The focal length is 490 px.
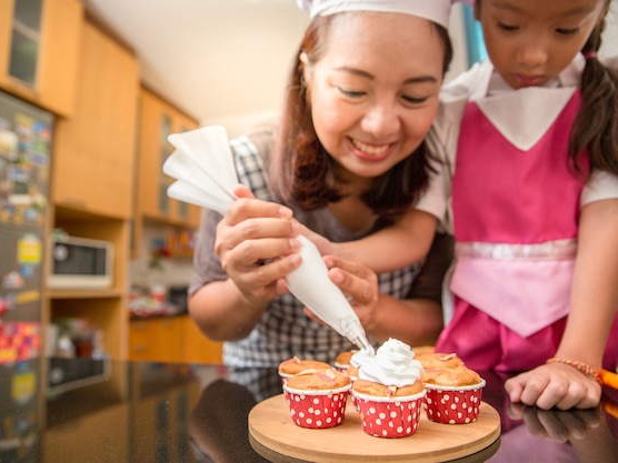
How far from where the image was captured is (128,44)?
157cm

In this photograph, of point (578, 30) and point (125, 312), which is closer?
point (578, 30)

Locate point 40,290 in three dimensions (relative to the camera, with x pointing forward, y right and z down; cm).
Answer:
(188, -104, 23)

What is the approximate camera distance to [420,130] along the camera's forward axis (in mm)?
511

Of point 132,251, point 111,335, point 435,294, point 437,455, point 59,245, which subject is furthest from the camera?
point 132,251

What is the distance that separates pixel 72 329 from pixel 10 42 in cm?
119

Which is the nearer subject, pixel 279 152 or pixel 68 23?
pixel 279 152

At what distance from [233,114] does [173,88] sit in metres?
0.63

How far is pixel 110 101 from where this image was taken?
2.38 metres

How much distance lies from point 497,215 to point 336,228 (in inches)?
7.9

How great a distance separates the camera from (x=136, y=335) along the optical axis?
2.67 meters

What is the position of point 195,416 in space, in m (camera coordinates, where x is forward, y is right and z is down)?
(0.45, -0.11, 0.17)

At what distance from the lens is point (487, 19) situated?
1.55ft

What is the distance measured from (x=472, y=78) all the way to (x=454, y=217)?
18 centimetres

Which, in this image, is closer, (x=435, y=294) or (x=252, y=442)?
(x=252, y=442)

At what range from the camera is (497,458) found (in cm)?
35

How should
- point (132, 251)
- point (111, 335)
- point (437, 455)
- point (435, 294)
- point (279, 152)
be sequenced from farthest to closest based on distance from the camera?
point (132, 251) → point (111, 335) → point (435, 294) → point (279, 152) → point (437, 455)

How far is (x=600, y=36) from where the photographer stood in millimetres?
489

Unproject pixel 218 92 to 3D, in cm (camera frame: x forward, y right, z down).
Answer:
(80, -15, -23)

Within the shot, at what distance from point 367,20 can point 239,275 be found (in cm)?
30

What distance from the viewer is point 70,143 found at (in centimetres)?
213

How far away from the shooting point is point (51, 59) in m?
1.98

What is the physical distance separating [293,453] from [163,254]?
3.01 meters
